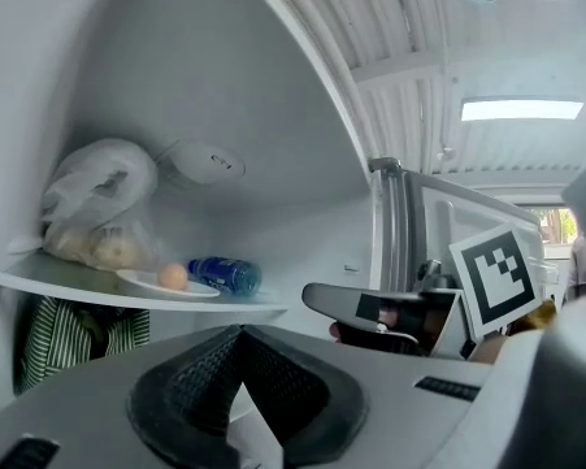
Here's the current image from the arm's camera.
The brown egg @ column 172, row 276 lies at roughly 243mm from the camera.
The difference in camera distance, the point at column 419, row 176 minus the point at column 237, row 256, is -132mm.
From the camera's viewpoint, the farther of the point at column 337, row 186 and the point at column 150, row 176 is the point at column 337, row 186.
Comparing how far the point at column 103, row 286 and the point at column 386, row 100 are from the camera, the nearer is the point at column 103, row 286.
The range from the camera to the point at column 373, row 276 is 326mm.
